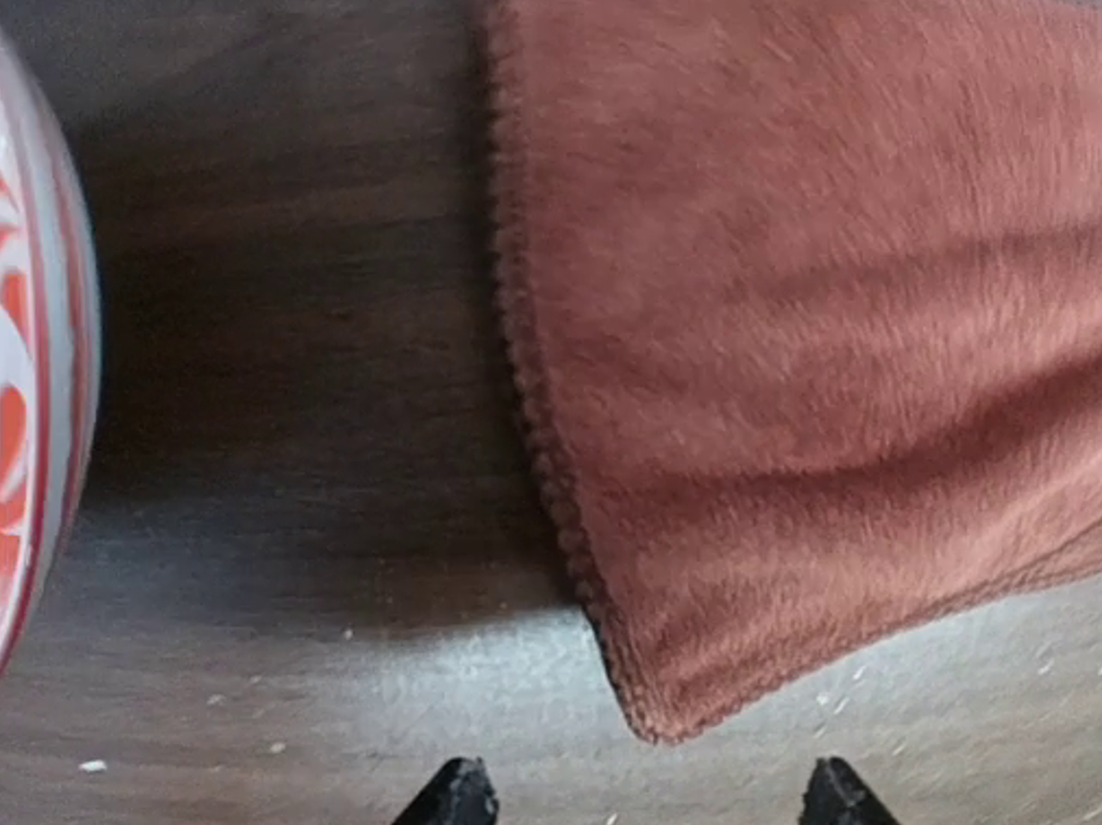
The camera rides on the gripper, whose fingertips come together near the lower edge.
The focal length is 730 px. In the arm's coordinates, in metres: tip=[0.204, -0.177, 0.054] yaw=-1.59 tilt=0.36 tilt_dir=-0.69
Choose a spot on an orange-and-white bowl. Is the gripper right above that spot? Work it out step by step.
Orange-and-white bowl: at (11, 331)
Spot straight below the gripper: (597, 673)
Error right in the picture ≈ -0.104 m
Error up in the picture ≈ 0.066 m
Picture right, in the arm's axes = (cos(yaw), sin(yaw)) = (cos(-1.59), sin(-1.59)) = (-0.019, -1.000)
Picture up, in the arm's axes = (-sin(yaw), cos(yaw)) = (1.000, -0.019)
Move = error right × picture right + error up × picture up = -0.104 × (-0.019, -1.000) + 0.066 × (1.000, -0.019) = (0.068, 0.103) m
New position = tip + move = (0.204, -0.177) + (0.068, 0.103) = (0.272, -0.074) m
Distance to move = √(0.068² + 0.103²) = 0.123 m
Lined up (within 0.02 m)? 0.123 ≥ 0.02, so no
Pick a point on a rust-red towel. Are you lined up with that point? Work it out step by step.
Rust-red towel: at (911, 281)
Spot straight below the gripper: (597, 673)
Error right in the picture ≈ 0.067 m
Error up in the picture ≈ 0.073 m
Picture right, in the arm's axes = (cos(yaw), sin(yaw)) = (cos(-1.59), sin(-1.59)) = (-0.019, -1.000)
Picture up, in the arm's axes = (-sin(yaw), cos(yaw)) = (1.000, -0.019)
Move = error right × picture right + error up × picture up = 0.067 × (-0.019, -1.000) + 0.073 × (1.000, -0.019) = (0.072, -0.068) m
New position = tip + move = (0.204, -0.177) + (0.072, -0.068) = (0.276, -0.245) m
Distance to move = √(0.072² + (-0.068)²) = 0.099 m
Lined up (within 0.02 m)? 0.099 ≥ 0.02, so no
